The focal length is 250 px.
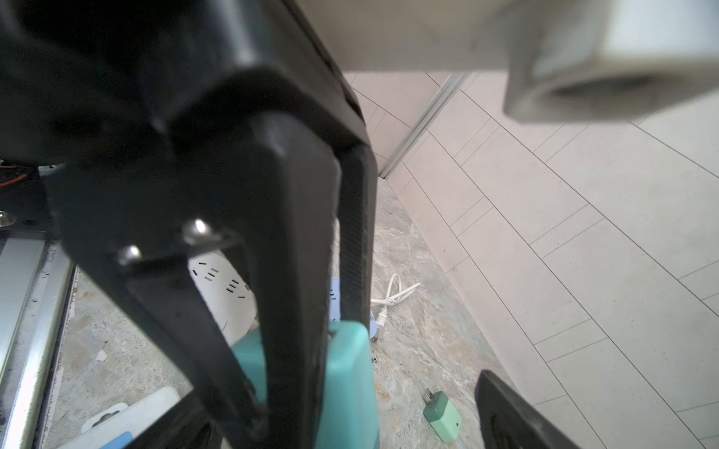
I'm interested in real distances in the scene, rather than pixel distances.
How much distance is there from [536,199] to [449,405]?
0.481 m

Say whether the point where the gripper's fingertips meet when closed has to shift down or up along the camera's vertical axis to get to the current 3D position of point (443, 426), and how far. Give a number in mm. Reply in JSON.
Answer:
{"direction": "down", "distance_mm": 187}

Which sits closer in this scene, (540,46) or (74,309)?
(540,46)

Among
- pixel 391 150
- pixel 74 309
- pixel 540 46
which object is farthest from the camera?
pixel 391 150

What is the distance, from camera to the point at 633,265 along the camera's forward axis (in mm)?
468

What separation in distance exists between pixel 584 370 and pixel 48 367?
0.787 m

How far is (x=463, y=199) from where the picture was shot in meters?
0.717

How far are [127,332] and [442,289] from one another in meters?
0.598

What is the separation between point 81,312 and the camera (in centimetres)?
22.3

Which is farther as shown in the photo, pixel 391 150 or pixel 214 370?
pixel 391 150

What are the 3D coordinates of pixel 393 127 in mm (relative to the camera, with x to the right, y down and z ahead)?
(150, -342, 810)

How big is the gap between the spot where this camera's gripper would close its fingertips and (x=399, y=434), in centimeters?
30.4

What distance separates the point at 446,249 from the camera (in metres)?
0.741

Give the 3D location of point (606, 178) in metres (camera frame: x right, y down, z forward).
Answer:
(0.517, -0.119, 0.503)

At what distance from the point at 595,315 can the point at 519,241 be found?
19.1 cm

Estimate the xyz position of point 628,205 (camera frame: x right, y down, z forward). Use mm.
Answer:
(534, -65, 478)

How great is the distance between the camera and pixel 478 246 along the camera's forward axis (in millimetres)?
677

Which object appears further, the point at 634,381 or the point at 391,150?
the point at 391,150

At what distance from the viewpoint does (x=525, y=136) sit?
61.2 centimetres

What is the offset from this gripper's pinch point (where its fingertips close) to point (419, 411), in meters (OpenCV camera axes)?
(0.107, 0.180, 0.273)

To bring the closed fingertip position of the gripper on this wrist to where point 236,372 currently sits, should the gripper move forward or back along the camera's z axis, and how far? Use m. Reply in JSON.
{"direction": "back", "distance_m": 0.030}

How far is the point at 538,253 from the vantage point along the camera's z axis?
22.71 inches

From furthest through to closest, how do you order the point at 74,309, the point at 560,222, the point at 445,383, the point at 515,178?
the point at 515,178 → the point at 560,222 → the point at 445,383 → the point at 74,309

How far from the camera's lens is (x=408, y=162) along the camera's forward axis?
0.870 metres

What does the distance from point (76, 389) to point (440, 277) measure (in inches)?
26.03

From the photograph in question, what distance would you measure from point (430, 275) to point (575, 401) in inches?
14.14

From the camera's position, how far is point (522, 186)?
0.611 metres
